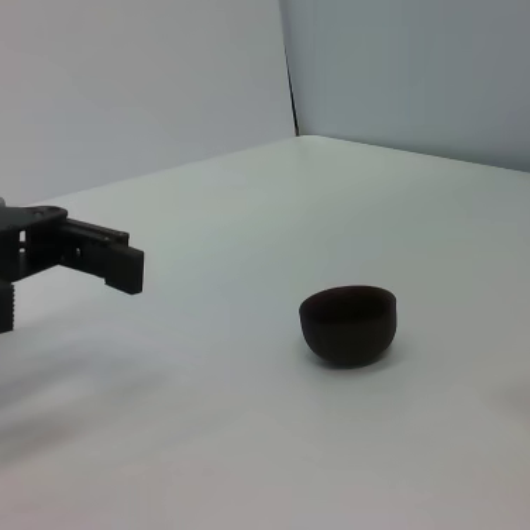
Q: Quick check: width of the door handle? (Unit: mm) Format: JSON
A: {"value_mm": null}
